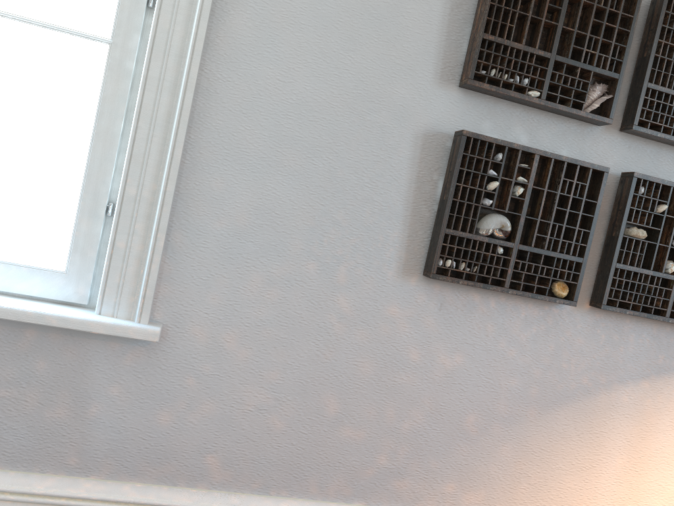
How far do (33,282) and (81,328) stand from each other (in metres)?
0.20

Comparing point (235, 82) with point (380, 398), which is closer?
point (235, 82)

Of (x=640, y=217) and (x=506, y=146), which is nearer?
(x=506, y=146)

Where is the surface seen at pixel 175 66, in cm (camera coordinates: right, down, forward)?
(-41, -46, 147)

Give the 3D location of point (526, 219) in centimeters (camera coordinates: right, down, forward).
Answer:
(55, -9, 170)

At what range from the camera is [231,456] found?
1.57 metres

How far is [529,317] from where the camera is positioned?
174 cm

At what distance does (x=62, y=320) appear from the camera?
1.40 meters

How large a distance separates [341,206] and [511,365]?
700mm

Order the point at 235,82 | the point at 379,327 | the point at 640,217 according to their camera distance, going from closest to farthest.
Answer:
the point at 235,82
the point at 379,327
the point at 640,217

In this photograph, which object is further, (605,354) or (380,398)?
(605,354)

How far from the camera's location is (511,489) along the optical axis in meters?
1.76

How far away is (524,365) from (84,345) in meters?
1.23

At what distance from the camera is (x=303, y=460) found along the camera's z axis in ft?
5.30

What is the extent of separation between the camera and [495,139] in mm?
1602

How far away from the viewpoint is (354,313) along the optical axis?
162 centimetres

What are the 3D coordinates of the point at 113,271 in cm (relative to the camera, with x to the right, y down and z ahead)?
(-56, 5, 146)

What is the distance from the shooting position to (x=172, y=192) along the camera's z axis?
146 centimetres

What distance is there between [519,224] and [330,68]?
0.68m

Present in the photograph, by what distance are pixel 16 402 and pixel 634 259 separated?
5.72 feet

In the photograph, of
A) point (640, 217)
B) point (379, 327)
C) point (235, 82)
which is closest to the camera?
point (235, 82)

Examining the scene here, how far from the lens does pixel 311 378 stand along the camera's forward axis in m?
1.61

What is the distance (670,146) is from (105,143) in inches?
65.4
